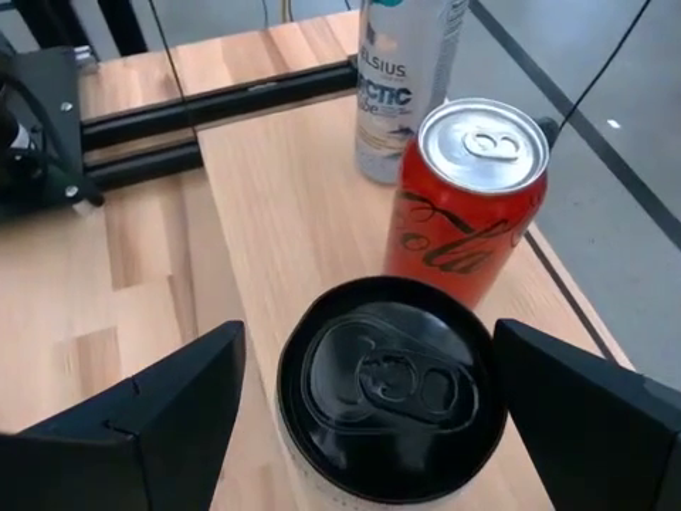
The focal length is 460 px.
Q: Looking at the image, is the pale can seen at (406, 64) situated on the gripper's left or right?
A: It's right for the pale can seen at (406, 64).
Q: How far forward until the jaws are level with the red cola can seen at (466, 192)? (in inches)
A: Something like 3.5 in.
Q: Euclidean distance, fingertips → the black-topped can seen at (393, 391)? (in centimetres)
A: It measures 1.3 cm.
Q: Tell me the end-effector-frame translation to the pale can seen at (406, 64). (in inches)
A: The gripper should go 1.1 in to the right, 2.6 in up and 6.9 in forward.
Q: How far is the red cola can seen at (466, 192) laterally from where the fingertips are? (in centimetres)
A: Something like 4.3 cm to the right.
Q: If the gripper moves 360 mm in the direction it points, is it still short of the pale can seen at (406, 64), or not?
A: no
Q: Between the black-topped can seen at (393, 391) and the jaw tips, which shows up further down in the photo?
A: In the photo, the black-topped can seen at (393, 391) appears further down.
